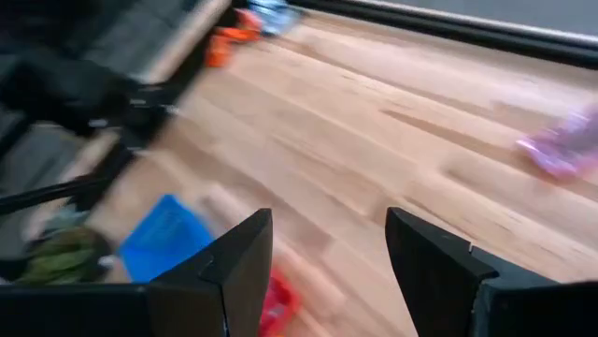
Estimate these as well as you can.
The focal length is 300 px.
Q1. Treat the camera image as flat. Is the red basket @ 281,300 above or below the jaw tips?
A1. The red basket @ 281,300 appears below the jaw tips in the camera image.

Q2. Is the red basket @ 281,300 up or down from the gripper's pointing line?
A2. The gripper should go down.

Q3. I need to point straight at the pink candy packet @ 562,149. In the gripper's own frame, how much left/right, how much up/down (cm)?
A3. Go 25.8 centimeters right and 3.5 centimeters down.

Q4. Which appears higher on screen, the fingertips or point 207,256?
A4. In the frame, the fingertips appear higher than point 207,256.

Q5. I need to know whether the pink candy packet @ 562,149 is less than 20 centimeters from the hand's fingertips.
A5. no

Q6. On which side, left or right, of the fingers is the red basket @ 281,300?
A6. Left for the red basket @ 281,300.

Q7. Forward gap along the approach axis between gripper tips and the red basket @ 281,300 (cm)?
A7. Roughly 17.0 centimeters.

